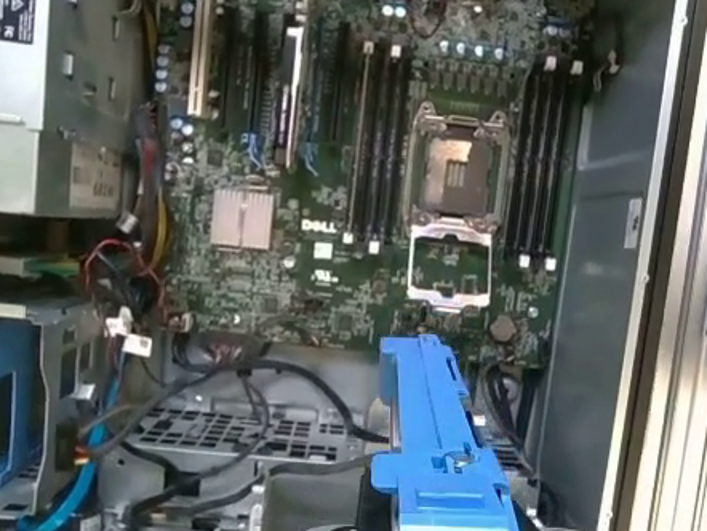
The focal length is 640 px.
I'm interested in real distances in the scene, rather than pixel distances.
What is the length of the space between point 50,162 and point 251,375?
230mm

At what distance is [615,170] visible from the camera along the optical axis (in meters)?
0.426

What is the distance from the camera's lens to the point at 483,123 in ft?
1.610

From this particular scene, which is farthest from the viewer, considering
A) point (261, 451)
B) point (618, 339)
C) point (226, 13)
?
point (226, 13)

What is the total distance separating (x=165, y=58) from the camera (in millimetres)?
481

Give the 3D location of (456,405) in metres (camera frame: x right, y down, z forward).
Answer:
(0.028, 0.038, 0.171)

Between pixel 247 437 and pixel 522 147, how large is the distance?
30.5cm

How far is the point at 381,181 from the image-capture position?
49.4cm

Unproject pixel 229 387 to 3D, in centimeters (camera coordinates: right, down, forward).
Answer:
(-10.1, 10.0, 51.7)

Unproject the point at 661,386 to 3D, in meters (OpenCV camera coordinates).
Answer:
(0.270, 0.106, 0.537)

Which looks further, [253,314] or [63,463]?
[253,314]

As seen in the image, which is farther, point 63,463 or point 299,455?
point 299,455

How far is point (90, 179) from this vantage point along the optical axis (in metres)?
0.415

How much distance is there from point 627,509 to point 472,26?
35.8 cm

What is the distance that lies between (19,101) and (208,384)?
258mm

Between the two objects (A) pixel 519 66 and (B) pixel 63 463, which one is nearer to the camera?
(B) pixel 63 463

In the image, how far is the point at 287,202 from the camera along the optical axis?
0.496m

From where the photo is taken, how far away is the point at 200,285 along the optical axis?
0.501 m

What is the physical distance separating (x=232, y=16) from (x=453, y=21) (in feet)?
0.541

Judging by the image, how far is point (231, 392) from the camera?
1.699ft

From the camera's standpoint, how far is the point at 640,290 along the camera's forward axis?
0.356 metres

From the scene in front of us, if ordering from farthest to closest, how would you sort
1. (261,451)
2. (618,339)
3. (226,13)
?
(226,13)
(261,451)
(618,339)

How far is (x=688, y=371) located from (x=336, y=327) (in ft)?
1.026
